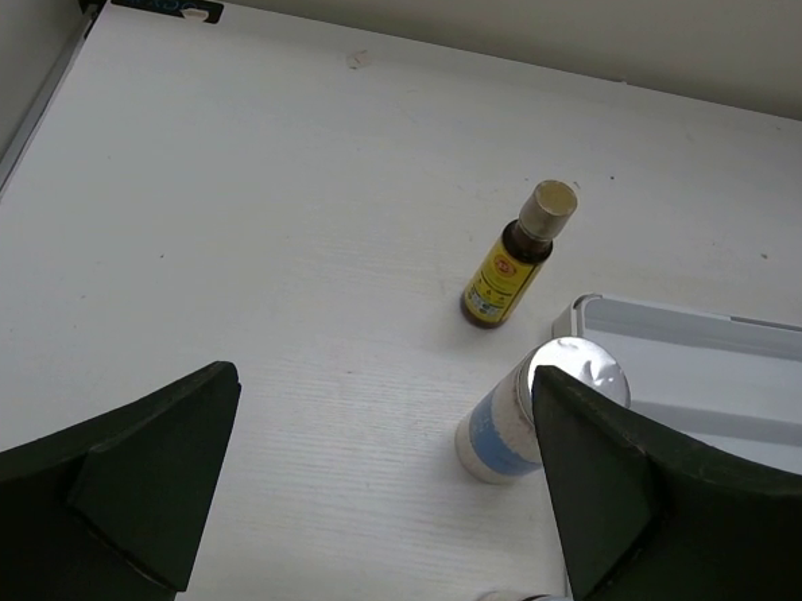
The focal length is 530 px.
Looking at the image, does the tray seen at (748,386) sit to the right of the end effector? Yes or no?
Yes.
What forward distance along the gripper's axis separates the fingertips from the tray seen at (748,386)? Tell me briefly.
Roughly 16.3 cm ahead of the tips.
